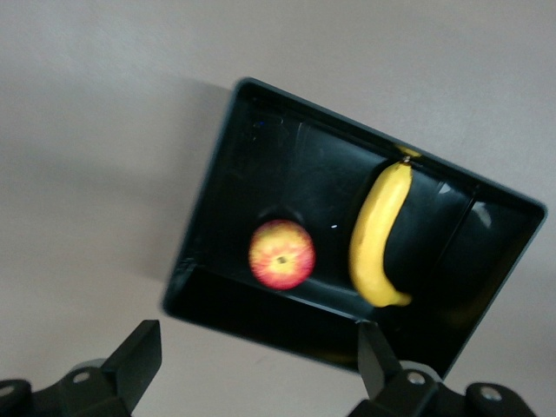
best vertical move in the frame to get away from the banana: down
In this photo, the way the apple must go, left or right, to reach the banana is right.
